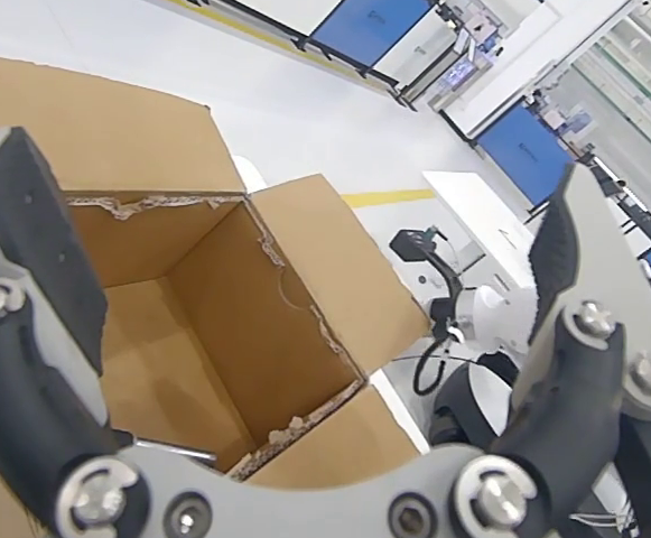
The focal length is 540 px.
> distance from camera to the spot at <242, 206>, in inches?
22.7 in
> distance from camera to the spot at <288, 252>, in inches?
22.0 in
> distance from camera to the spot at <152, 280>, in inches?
25.2 in
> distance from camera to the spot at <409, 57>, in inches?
216.6 in
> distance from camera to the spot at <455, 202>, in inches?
71.8 in
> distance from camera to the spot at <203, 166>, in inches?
21.9 in
